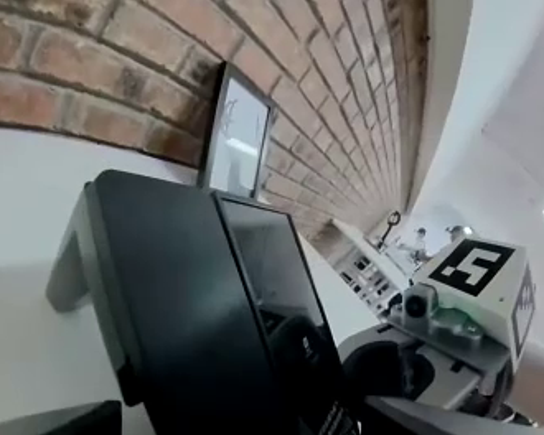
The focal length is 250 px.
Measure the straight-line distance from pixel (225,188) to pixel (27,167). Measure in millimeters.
274 millimeters
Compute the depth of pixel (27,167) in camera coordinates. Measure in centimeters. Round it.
20 centimeters
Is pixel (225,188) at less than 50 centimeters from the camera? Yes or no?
yes
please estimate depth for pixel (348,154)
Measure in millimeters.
926 millimeters
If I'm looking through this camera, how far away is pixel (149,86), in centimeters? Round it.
31 centimeters
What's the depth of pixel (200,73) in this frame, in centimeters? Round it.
35 centimeters
